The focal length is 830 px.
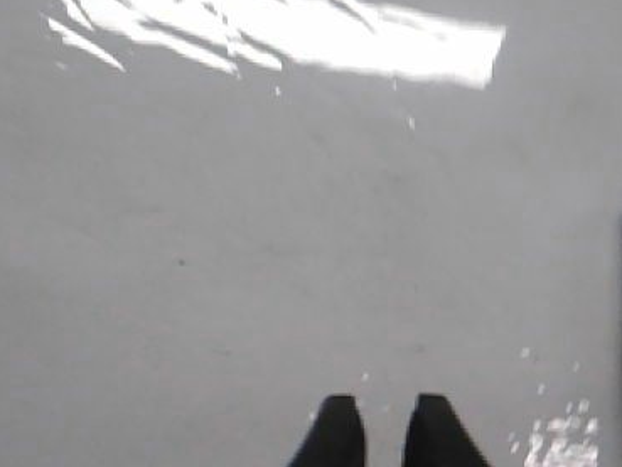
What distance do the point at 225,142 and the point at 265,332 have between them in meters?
0.058

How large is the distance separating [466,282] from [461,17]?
0.303 ft

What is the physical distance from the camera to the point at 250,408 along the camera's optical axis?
0.246 meters

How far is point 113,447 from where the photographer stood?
232mm

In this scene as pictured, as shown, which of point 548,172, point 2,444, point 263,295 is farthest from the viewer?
point 548,172

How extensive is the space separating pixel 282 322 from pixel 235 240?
0.094ft

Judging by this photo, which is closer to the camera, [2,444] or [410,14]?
[2,444]

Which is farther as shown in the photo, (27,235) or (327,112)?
(327,112)

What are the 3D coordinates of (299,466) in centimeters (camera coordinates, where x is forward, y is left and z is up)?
(9.3, 0.1, -2.6)

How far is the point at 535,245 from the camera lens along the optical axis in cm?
28.7

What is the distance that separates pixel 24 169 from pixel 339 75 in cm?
9.9

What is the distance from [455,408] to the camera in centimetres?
27.0

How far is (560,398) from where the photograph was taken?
28.4 centimetres

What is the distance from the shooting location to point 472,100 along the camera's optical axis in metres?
0.284

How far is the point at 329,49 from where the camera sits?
26.7 cm

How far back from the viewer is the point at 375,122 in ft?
0.885

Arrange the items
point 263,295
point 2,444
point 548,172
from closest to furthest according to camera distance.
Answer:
point 2,444, point 263,295, point 548,172

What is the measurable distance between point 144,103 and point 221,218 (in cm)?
3.9

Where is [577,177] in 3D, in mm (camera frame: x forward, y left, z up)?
(296, -97, 20)

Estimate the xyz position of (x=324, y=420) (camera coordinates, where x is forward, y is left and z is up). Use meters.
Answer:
(0.102, -0.002, -0.023)

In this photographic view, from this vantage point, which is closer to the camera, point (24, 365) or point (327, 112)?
point (24, 365)

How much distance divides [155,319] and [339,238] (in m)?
0.061

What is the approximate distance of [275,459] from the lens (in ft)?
0.811
